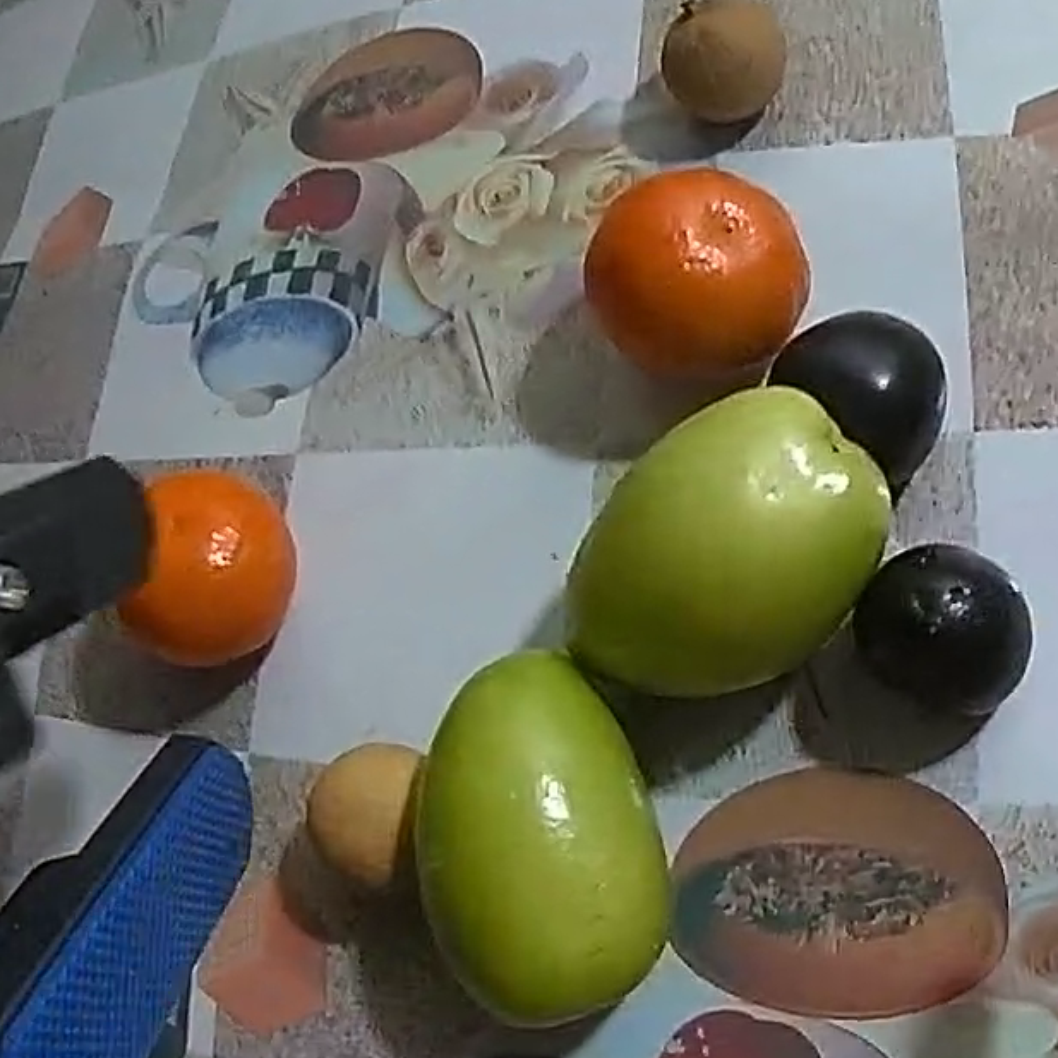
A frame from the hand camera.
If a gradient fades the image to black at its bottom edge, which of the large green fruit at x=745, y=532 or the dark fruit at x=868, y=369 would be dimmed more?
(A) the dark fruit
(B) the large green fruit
B
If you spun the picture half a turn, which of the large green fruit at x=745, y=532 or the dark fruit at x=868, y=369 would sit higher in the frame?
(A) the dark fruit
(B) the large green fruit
B
